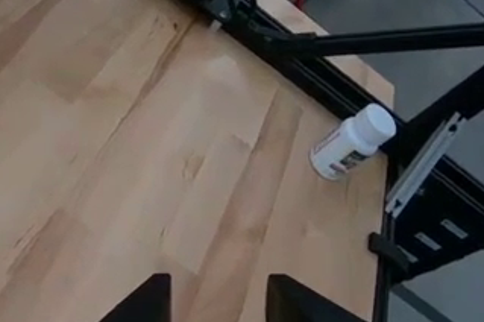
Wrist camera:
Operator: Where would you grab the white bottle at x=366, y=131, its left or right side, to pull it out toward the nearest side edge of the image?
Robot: Right.
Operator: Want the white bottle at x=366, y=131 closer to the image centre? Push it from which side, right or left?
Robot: Right.
